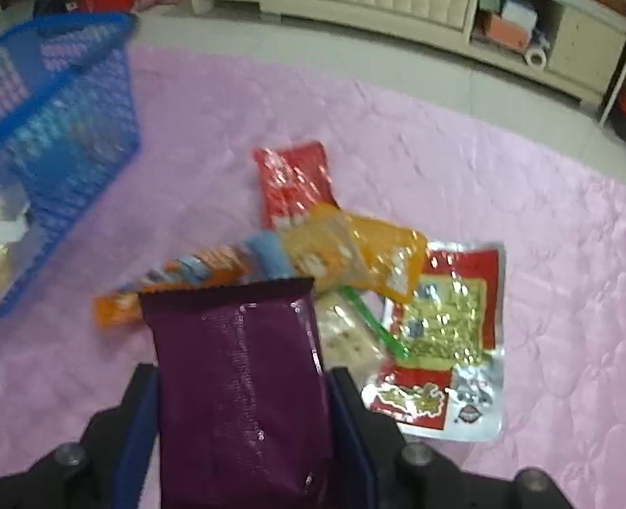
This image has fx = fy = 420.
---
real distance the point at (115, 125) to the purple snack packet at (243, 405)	30.2 cm.
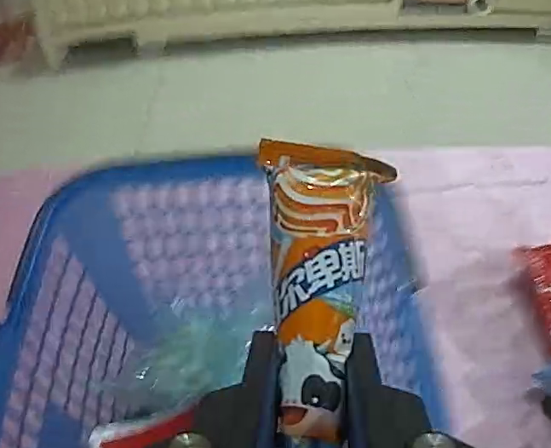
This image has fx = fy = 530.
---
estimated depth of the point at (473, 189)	41.5 cm.
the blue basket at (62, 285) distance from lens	24.5 cm.
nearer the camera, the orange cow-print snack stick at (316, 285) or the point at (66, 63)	The orange cow-print snack stick at (316, 285).
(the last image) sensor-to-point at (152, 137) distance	123.6 cm.
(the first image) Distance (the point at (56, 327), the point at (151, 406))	22.5 cm.
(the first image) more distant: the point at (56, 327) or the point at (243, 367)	The point at (56, 327).
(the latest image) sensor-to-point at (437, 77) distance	134.0 cm.
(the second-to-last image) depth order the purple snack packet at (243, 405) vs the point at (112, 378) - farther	The point at (112, 378).
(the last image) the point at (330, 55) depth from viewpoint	144.5 cm.
